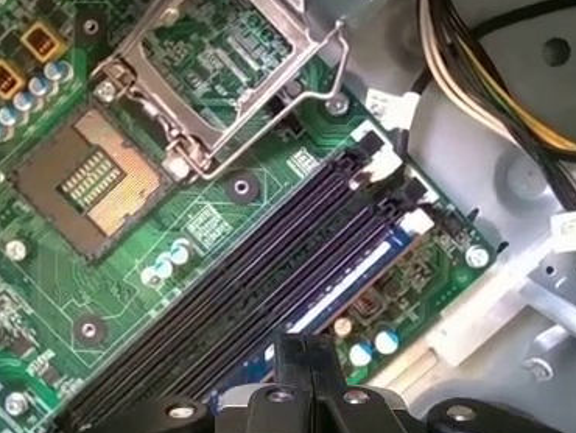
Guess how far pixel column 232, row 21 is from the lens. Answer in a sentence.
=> The distance from the camera to pixel column 232, row 21 is 8.1 in.
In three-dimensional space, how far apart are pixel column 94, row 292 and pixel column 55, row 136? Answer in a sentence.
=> The distance from pixel column 94, row 292 to pixel column 55, row 136 is 2.2 in.
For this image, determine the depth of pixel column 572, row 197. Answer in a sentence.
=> Pixel column 572, row 197 sits 8.4 in from the camera.
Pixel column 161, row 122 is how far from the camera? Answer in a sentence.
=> The camera is separated from pixel column 161, row 122 by 8.0 in.
